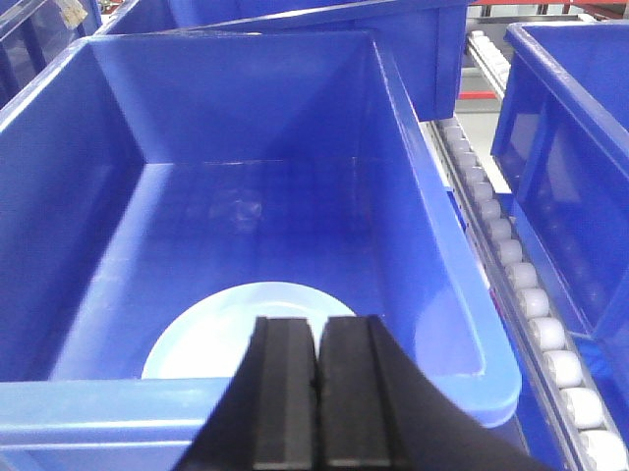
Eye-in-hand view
Input: Tell which is farther away: the surface at (x=470, y=375) or the surface at (x=554, y=425).
Output: the surface at (x=554, y=425)
Input: For this image, determine the depth of the surface at (x=294, y=93).
Output: 61 cm
Input: Compute the depth of the surface at (x=379, y=105) in camera coordinates.
Output: 49 cm
